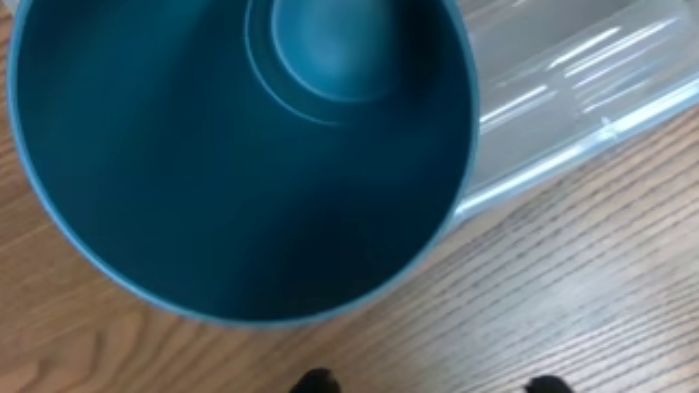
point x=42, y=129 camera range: 5.4 inches
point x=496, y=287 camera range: 14.5 inches
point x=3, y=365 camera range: 16.7 inches
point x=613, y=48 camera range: 9.1 inches
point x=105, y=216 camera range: 5.8 inches
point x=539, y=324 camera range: 14.7 inches
